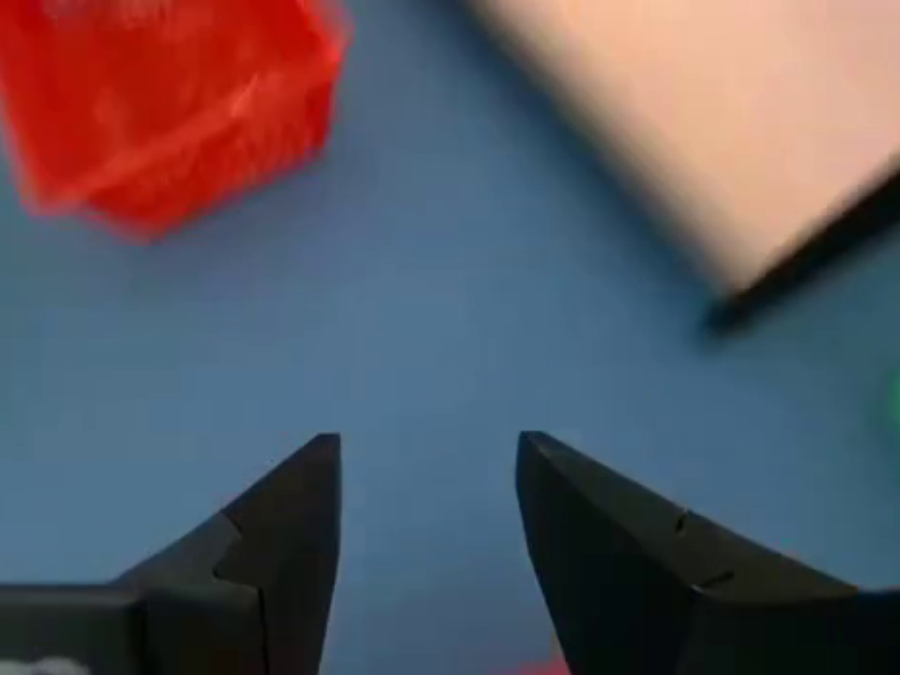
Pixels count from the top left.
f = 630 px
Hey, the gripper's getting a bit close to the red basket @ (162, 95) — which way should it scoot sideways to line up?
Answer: left
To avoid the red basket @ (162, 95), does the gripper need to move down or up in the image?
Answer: down
